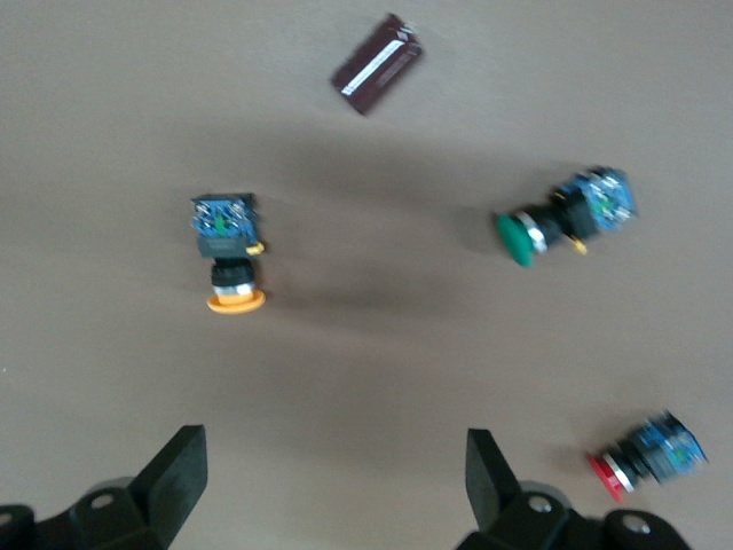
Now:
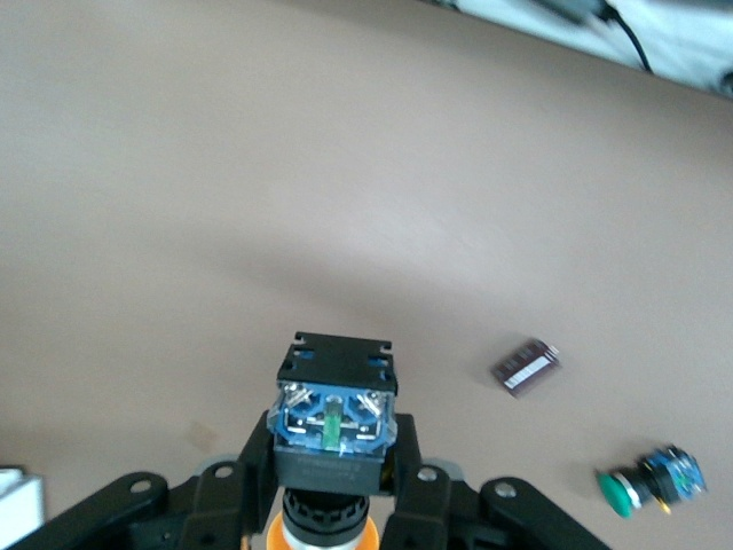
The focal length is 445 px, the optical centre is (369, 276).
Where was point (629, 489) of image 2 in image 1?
[532, 230]
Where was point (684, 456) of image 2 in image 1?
[609, 174]
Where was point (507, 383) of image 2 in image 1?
[346, 89]
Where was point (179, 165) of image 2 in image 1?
out of view
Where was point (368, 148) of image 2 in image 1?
out of view
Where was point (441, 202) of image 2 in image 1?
out of view
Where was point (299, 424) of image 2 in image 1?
moved
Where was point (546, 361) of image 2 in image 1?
[400, 44]
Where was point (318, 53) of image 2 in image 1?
out of view
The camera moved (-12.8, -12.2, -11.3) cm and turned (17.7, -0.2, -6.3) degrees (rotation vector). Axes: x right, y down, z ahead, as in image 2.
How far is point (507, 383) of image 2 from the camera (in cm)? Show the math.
Same point in image 1: (346, 89)
Lens distortion: small
Without the rotation = (346, 89) rotated by (-17.7, 0.2, 6.3) degrees = (361, 235)
Parallax in y = 235 - 383 = -148 px
Pixels from centre = 235 - 276 = -41 px
Depth = (focal length * move down - pixels from centre * move ahead) / parallax = (445 * (-12.2) - (-41) * (-11.3)) / (-148) = (-5429 - 463.3) / (-148) = -5892.3 / (-148) = 39.8 cm
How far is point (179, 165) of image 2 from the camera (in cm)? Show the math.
Same point in image 1: out of view, so can't triangulate
Depth by eye ~ 42.0 cm
